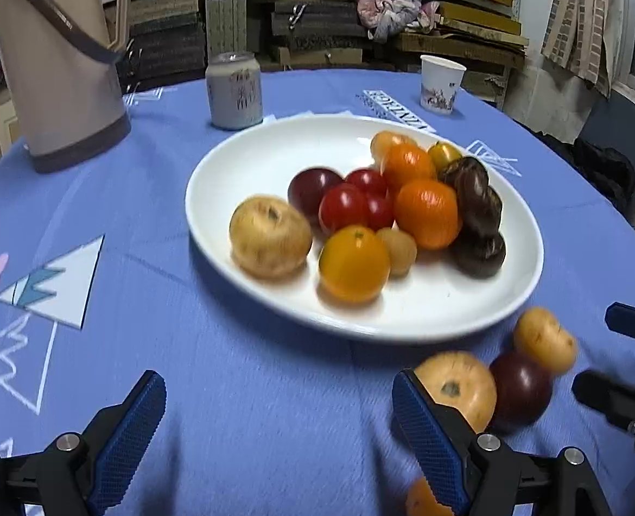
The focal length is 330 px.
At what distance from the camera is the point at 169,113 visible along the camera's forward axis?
0.42 meters

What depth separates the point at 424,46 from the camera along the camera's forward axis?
3.739 ft

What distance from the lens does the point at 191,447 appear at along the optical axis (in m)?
0.13

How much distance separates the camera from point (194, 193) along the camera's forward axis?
0.20 meters

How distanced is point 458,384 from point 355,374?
0.178ft

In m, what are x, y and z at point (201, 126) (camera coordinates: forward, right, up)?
(0.381, -0.142, 0.169)

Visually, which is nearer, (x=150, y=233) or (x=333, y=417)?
(x=333, y=417)

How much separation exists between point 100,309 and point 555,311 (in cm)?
31.5

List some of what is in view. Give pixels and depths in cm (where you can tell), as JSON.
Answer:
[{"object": "beige thermos", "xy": [62, 51], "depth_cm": 23.6}, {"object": "white plate", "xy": [387, 328]}, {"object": "paper cup", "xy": [442, 83], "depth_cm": 43.1}, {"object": "plum", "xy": [520, 385], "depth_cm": 12.6}, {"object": "drink can", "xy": [235, 92], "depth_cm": 33.9}, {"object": "tan fruit", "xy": [458, 388], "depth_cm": 12.6}]

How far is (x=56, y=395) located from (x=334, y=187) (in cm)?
20.4

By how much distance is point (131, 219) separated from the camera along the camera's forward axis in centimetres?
24.5

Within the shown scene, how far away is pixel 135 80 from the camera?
3.539ft

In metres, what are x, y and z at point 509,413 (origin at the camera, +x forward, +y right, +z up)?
(0.126, 0.093, -0.069)

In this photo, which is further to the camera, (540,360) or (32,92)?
(32,92)

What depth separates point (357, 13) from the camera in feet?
3.60

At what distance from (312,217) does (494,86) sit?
65.55 inches

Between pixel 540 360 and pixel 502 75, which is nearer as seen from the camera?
pixel 540 360

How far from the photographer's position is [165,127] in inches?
15.19
